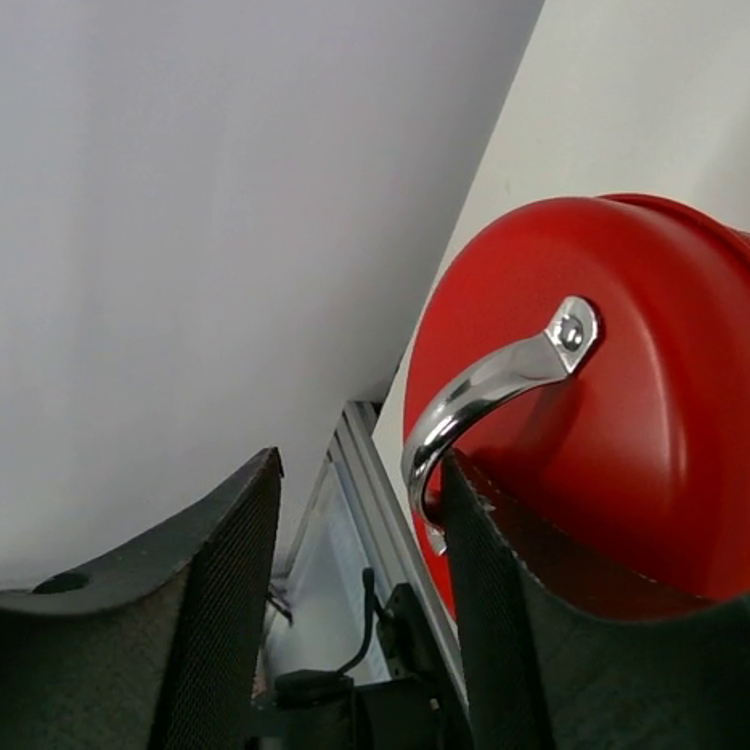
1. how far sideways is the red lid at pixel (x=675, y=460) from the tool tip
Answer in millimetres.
48 millimetres to the right
